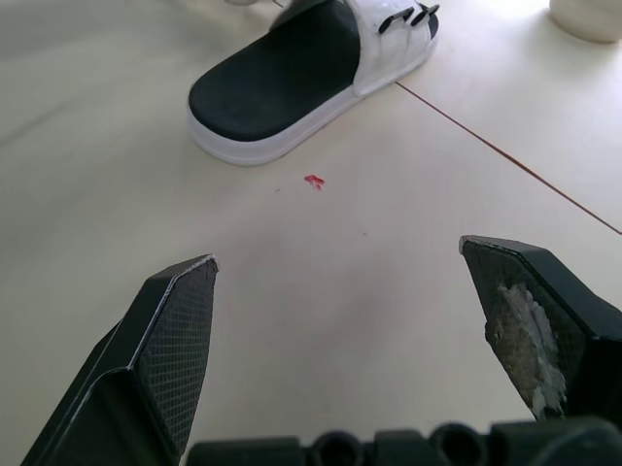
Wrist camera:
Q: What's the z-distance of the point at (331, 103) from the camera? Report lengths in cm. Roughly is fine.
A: 27 cm
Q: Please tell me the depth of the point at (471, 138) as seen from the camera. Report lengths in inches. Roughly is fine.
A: 12 in
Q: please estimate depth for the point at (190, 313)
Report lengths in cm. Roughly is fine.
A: 8 cm
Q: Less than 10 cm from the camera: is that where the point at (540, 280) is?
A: Yes
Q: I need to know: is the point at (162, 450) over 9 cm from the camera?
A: No
